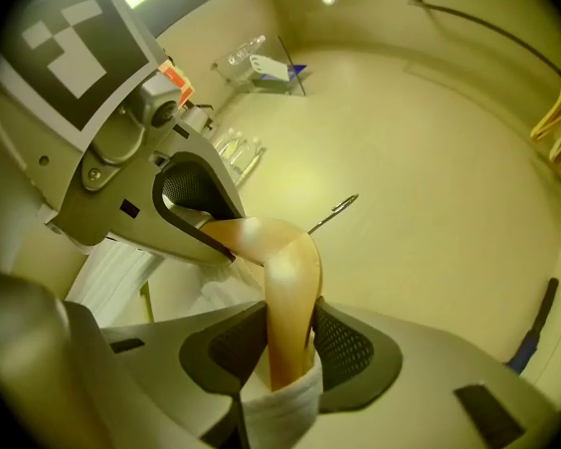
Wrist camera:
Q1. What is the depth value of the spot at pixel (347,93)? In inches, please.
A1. 15.8 inches

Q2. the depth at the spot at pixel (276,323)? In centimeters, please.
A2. 9.2 centimeters

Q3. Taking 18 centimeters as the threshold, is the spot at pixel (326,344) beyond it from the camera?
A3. Nope

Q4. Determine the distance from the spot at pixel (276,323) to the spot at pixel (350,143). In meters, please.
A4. 0.440 meters

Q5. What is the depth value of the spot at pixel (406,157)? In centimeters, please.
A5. 28.2 centimeters

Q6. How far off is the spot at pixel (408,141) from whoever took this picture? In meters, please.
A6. 0.284 meters

